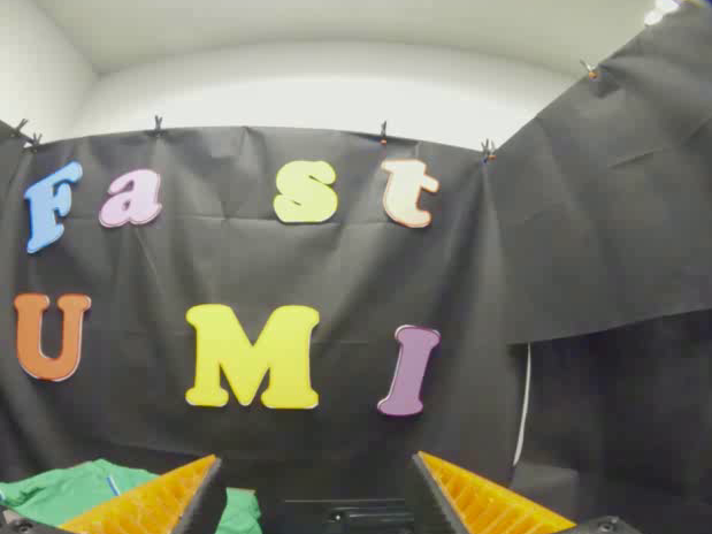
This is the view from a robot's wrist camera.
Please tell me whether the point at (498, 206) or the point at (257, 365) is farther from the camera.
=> The point at (498, 206).
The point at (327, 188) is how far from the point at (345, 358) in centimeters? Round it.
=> Around 56 centimetres.
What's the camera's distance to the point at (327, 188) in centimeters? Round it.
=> Around 107 centimetres.
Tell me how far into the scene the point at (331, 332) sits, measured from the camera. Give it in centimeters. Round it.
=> Around 94 centimetres.
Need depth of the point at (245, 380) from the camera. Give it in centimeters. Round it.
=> Around 85 centimetres.
